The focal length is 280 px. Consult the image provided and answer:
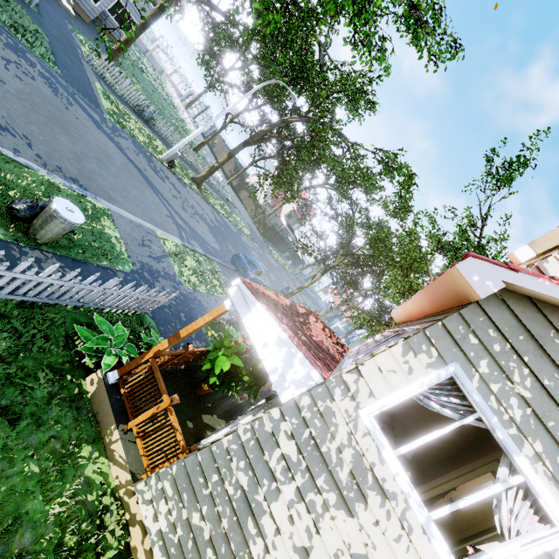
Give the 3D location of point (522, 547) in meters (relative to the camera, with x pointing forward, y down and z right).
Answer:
(3.04, 2.92, 2.65)

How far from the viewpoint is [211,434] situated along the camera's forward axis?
6.22 m

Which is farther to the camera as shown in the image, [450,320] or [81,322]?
[81,322]

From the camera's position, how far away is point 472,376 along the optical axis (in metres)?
3.45

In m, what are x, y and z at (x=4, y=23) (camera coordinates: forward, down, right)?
(9.88, -9.06, -9.71)

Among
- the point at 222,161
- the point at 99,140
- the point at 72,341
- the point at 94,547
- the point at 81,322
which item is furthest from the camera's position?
the point at 222,161

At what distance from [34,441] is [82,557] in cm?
164

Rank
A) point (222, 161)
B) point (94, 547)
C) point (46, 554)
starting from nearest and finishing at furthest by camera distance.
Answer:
point (46, 554)
point (94, 547)
point (222, 161)

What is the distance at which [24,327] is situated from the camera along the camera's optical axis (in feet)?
15.5

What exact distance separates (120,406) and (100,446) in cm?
63

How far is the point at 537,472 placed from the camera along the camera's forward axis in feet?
10.2

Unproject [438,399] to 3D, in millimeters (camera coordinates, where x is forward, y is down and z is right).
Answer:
(3613, 1553, 2061)

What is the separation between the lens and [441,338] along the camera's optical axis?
3.62 metres

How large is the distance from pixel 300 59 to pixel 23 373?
20046mm

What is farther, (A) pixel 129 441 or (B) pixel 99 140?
(B) pixel 99 140

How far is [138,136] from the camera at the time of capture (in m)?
16.0

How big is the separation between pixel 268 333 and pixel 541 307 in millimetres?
3482

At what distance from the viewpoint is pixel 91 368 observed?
5.36 metres

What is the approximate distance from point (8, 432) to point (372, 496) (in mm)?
4855

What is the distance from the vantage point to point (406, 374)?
365 centimetres

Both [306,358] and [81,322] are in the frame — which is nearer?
[306,358]

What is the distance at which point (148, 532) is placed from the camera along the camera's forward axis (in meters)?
4.22

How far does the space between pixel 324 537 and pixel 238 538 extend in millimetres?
1216
